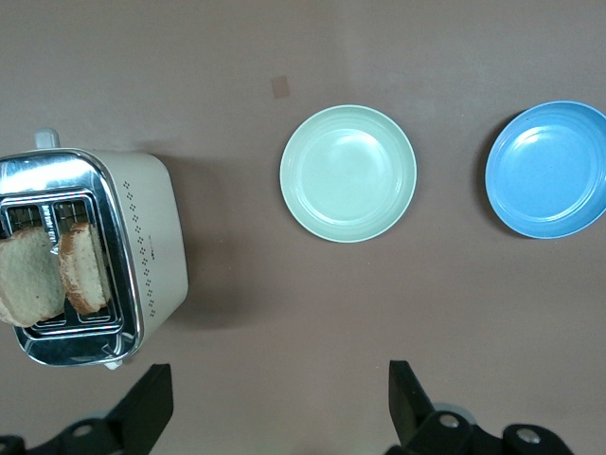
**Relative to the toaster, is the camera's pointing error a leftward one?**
No.

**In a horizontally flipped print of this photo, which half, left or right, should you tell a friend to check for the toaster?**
Right.

